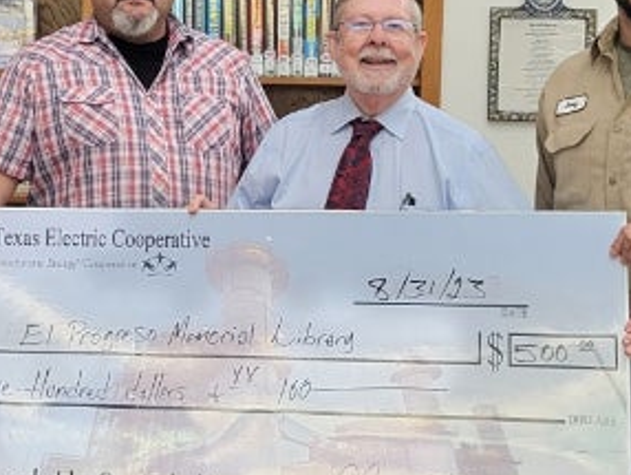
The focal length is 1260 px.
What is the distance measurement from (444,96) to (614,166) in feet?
4.15

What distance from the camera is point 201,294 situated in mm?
2159

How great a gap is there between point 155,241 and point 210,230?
0.10 meters

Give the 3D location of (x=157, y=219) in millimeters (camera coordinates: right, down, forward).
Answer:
(-272, -31, 2175)

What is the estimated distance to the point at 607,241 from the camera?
2.08 meters

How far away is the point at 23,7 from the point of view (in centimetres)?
353

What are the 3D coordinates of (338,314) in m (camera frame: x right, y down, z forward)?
(0.04, 0.13, 2.13)

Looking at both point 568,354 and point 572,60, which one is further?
point 572,60

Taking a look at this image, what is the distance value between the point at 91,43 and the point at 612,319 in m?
1.19

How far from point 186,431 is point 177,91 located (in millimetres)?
778

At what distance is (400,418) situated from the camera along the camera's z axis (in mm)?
2107

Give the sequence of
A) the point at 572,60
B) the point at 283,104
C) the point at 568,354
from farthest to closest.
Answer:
the point at 283,104
the point at 572,60
the point at 568,354

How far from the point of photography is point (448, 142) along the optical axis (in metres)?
2.30

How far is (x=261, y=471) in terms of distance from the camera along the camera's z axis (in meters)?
2.12

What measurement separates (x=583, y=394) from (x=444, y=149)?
51cm

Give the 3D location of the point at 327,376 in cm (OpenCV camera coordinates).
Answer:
(2, 23, 212)

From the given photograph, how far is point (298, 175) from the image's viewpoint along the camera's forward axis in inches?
91.9

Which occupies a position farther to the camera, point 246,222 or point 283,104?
point 283,104

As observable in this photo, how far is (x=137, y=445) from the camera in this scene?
2143 mm

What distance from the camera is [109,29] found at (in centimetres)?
260

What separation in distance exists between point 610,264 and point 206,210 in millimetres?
669

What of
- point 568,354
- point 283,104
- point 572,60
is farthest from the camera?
point 283,104
